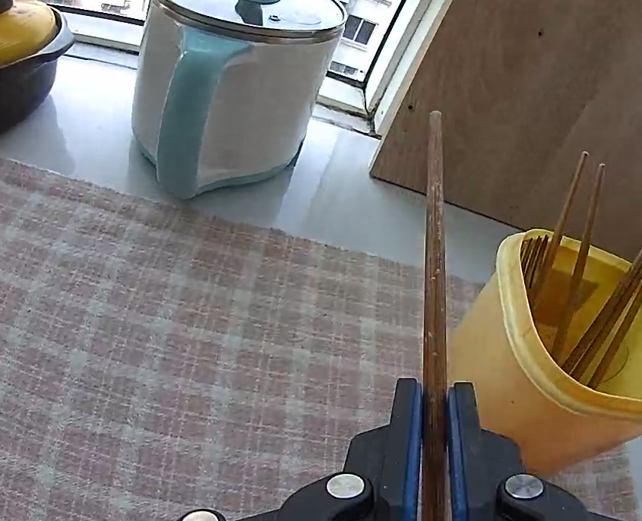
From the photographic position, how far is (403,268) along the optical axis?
0.398 meters

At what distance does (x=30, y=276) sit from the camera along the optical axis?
0.287 metres

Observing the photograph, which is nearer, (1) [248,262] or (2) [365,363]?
(2) [365,363]

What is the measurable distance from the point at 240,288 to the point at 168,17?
0.204 metres

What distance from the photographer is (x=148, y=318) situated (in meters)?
0.299

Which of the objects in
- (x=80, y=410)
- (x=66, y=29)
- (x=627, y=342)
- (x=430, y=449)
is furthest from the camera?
(x=66, y=29)

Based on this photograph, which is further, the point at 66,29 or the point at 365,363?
the point at 66,29

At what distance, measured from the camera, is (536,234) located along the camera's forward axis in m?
0.244

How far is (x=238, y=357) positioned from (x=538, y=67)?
1.203ft

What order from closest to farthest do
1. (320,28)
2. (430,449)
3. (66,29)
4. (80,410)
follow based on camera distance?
(430,449) → (80,410) → (320,28) → (66,29)

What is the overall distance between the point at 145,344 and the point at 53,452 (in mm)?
94

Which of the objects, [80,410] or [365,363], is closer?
[80,410]

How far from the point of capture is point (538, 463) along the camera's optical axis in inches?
9.69

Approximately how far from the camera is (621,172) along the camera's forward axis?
43.9 cm

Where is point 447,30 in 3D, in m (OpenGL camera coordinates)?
(0.104, 0.210, -0.377)

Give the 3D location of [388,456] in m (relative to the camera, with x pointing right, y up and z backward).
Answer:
(0.012, -0.038, -0.085)

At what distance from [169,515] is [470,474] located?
0.210m

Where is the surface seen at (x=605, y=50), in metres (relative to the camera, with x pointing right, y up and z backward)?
(0.263, 0.212, -0.361)

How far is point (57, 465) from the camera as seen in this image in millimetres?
219

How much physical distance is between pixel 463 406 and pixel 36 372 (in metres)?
0.263

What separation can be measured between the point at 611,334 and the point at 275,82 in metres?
0.303

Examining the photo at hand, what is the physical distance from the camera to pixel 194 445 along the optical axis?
253 mm

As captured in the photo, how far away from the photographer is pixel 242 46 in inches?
11.36
